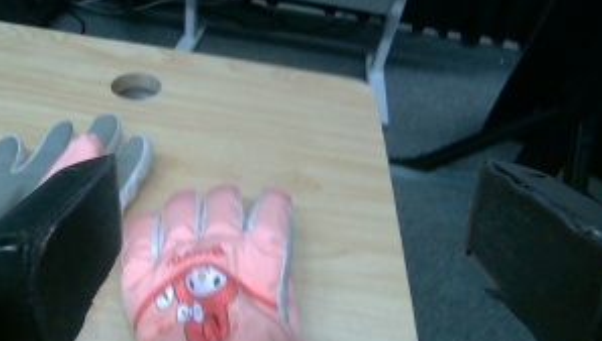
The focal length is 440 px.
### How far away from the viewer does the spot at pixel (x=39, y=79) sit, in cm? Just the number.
40.5

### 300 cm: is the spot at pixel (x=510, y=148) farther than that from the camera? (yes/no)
no

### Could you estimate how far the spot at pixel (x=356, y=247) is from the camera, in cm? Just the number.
32.8

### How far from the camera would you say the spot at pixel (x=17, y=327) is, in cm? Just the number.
5.9

